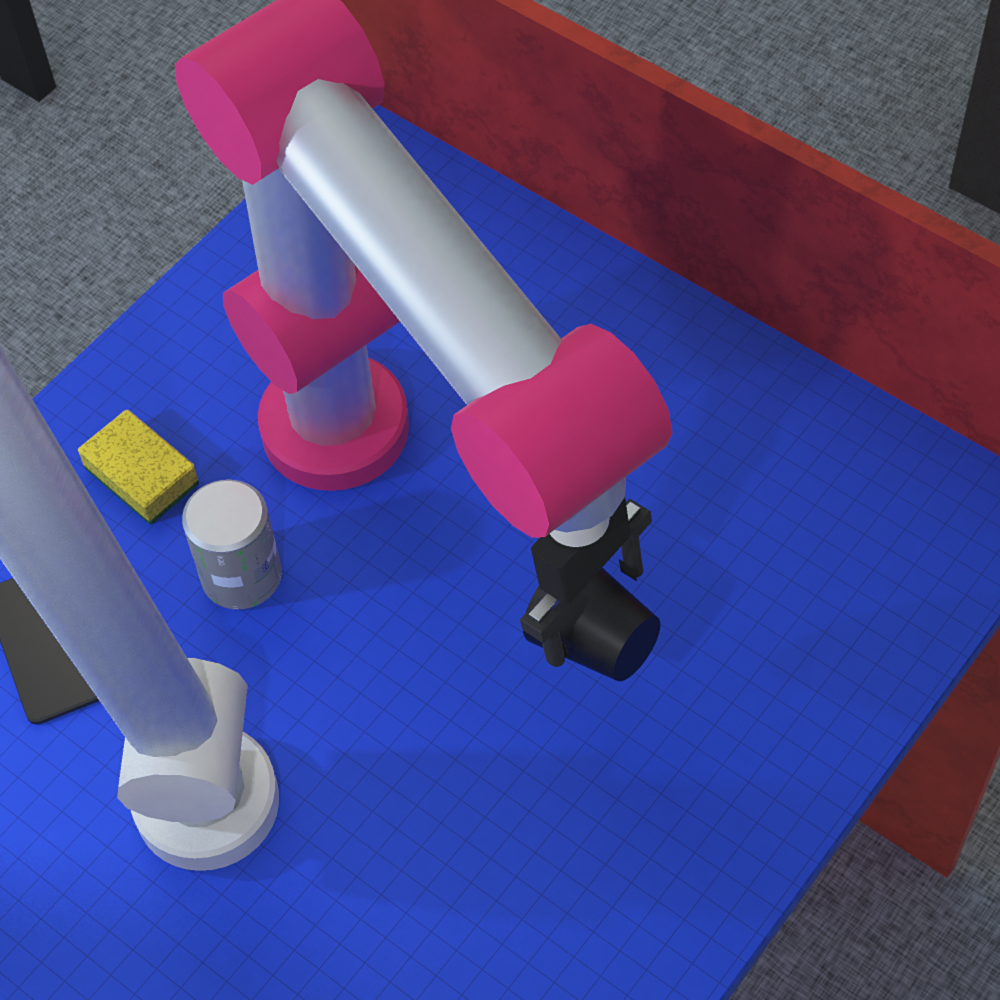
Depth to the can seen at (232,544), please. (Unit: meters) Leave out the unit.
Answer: 1.77
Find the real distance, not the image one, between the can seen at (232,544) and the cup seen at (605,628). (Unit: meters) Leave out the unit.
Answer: 0.34
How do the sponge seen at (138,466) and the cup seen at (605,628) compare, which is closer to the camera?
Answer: cup
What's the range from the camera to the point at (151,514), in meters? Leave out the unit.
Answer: 1.90
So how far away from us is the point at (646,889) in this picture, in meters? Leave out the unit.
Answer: 1.70
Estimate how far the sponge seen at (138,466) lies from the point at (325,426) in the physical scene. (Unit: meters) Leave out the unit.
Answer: 0.18
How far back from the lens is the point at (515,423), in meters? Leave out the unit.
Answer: 1.41
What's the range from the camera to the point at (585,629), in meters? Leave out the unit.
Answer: 1.65
